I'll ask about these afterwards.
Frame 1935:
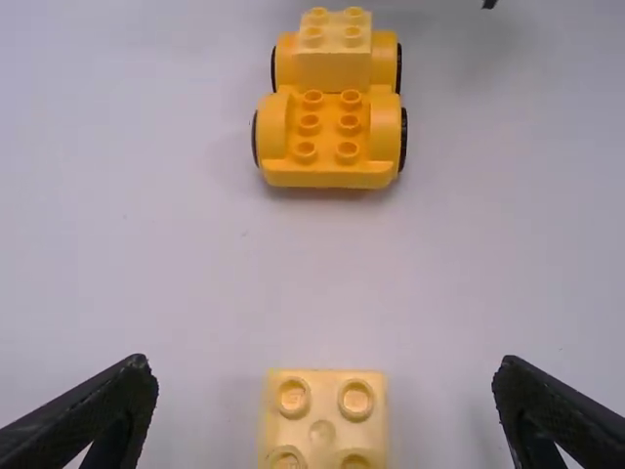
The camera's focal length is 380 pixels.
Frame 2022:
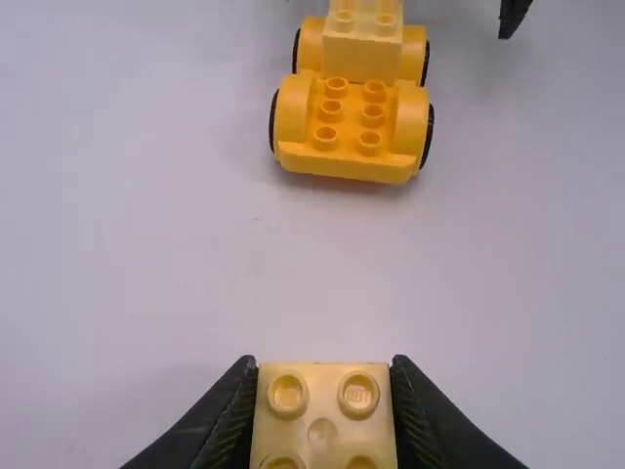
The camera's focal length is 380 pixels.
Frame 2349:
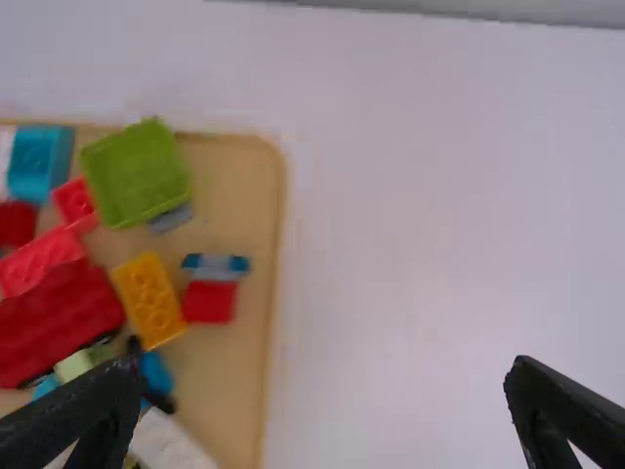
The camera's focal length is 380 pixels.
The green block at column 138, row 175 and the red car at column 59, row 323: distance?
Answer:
11.8 cm
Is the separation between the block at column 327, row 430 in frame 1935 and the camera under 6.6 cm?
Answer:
no
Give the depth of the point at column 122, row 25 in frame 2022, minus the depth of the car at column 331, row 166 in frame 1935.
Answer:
8.0 cm
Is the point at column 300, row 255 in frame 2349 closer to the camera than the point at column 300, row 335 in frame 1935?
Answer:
no
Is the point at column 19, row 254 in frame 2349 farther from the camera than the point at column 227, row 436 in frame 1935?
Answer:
yes
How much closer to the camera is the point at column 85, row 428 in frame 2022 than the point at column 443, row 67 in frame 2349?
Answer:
22.8 cm
